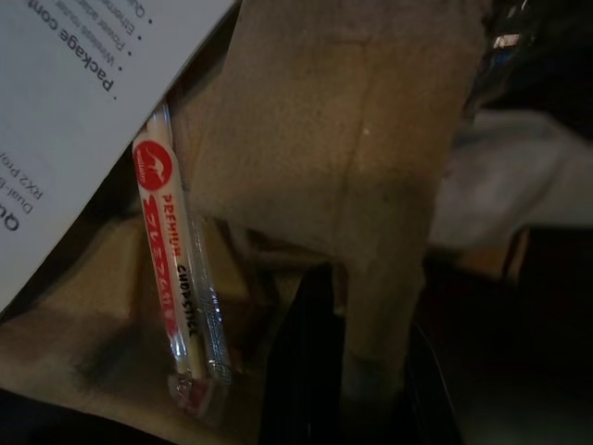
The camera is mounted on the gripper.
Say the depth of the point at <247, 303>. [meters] 0.109 m
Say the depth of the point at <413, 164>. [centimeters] 6.2 cm
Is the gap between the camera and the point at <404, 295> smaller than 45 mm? no
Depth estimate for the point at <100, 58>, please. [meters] 0.093 m
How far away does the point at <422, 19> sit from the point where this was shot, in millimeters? 63 mm
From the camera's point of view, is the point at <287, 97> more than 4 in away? no
